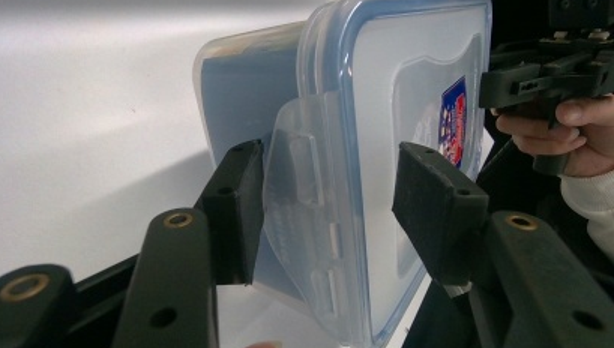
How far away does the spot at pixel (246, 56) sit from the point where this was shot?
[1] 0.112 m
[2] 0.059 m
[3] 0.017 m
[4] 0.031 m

1

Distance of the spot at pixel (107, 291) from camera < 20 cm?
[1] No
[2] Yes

2

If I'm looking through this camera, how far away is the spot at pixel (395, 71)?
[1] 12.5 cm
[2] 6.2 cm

1

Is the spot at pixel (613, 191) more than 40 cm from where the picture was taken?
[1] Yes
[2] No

2

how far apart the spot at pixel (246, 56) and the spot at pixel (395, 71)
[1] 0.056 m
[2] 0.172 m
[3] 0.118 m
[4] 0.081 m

1

